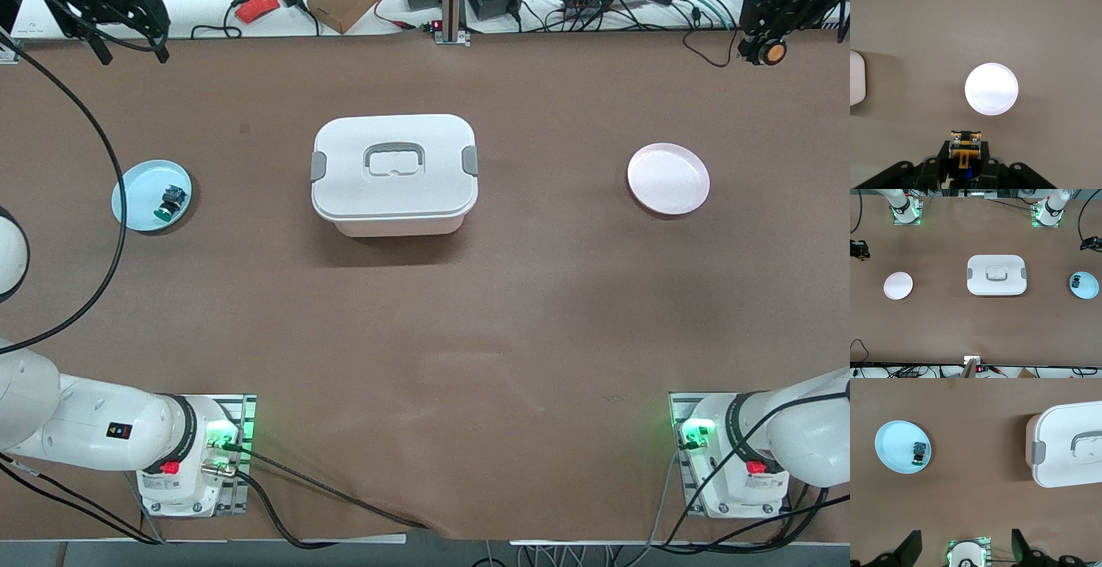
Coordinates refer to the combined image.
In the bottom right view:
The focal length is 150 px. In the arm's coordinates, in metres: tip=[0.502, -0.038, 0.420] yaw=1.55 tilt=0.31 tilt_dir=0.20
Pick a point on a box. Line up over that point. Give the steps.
Box: pixel (1070, 449)
Going straight down, the gripper lands at: (965, 447)
Offset right in the picture ≈ 0.292 m
Offset up in the picture ≈ 0.019 m
Picture right, in the arm's axes = (cos(yaw), sin(yaw)) = (cos(1.55), sin(1.55)) = (0.021, 1.000)
Picture up, in the arm's axes = (-sin(yaw), cos(yaw)) = (-1.000, 0.021)
Move = offset right × picture right + offset up × picture up = 0.292 × (0.021, 1.000) + 0.019 × (-1.000, 0.021) = (-0.013, 0.292) m
Goal = tip + move = (0.502, -0.038) + (-0.013, 0.292) = (0.489, 0.254) m
Length of the move = √((-0.013)² + 0.292²) = 0.292 m
Lined up before moving (within 0.02 m)? 0.292 ≥ 0.02, so no
